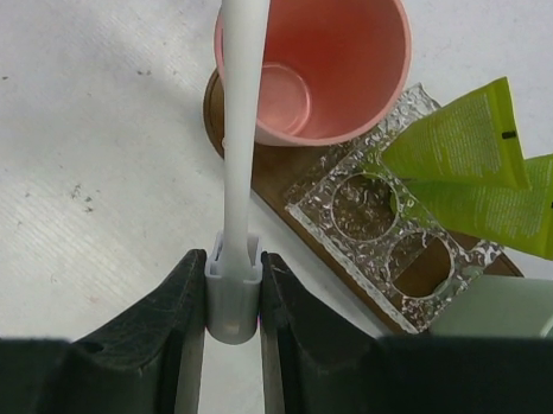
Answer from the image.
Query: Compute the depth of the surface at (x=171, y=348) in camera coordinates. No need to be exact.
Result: Around 9 cm.
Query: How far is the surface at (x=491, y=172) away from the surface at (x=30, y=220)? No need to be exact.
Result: Around 30 cm.
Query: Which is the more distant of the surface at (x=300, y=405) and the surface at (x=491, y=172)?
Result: The surface at (x=491, y=172).
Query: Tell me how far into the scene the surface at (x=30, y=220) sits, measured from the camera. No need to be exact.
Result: Around 33 cm.
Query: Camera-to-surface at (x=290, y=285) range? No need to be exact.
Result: Around 11 cm.
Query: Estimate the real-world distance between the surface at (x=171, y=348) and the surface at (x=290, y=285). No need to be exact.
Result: Around 3 cm.
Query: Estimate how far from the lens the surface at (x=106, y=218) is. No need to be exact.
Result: Around 34 cm.
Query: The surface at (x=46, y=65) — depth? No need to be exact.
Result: Around 33 cm.
